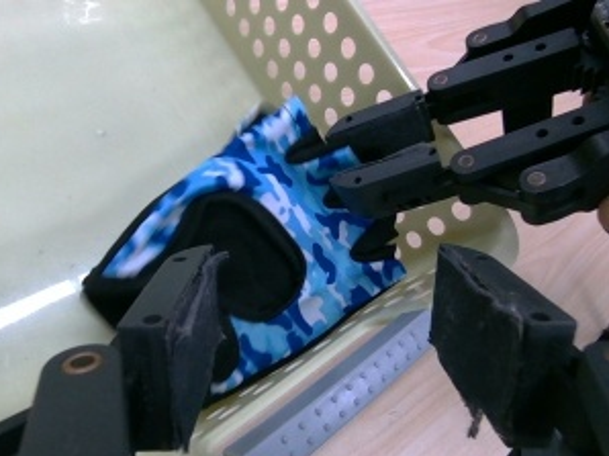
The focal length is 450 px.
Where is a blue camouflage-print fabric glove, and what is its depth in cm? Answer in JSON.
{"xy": [299, 236], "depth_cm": 18.2}
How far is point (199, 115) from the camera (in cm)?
24.0
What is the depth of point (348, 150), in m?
0.18
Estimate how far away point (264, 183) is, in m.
0.17
